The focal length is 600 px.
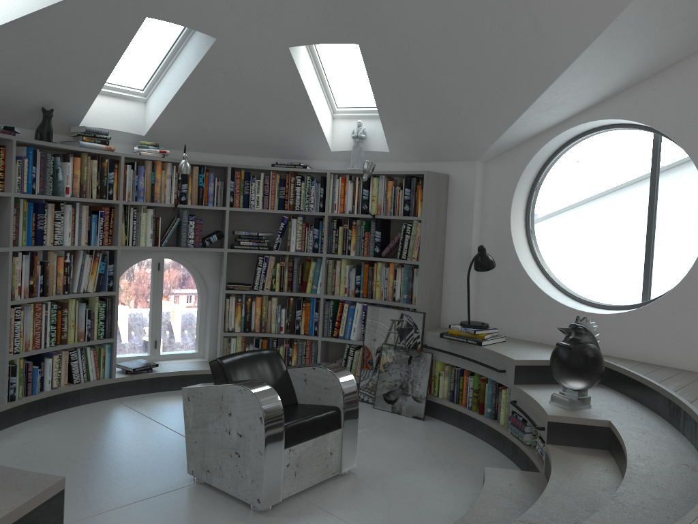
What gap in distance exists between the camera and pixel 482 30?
391cm

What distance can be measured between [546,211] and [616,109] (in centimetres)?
3204

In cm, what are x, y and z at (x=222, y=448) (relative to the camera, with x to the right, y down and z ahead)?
(-71, 115, 340)

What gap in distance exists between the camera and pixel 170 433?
4.34 m

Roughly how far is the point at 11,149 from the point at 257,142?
2125mm

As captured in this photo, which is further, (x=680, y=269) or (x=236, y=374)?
(x=680, y=269)

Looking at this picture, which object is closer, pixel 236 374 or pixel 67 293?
pixel 236 374

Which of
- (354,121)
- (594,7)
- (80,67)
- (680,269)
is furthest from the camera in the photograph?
(680,269)

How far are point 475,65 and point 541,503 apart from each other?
282 centimetres

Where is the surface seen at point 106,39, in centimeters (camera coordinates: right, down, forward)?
(-168, -141, 418)

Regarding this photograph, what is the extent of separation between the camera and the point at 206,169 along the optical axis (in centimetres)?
545

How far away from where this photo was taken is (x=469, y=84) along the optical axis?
14.4 feet

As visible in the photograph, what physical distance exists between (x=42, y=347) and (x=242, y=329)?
1688 millimetres

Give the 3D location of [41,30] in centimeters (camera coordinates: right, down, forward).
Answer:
(-191, -132, 375)

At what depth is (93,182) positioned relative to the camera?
4838 mm

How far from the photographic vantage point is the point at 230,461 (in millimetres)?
3360

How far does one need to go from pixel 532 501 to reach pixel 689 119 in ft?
9.15

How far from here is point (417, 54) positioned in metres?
4.35

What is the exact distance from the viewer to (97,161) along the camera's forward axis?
488 cm

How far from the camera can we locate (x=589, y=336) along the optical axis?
3.71m

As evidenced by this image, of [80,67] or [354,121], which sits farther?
[354,121]

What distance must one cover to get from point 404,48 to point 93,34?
7.03 ft

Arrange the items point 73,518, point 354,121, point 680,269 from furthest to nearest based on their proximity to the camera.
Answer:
point 680,269, point 354,121, point 73,518
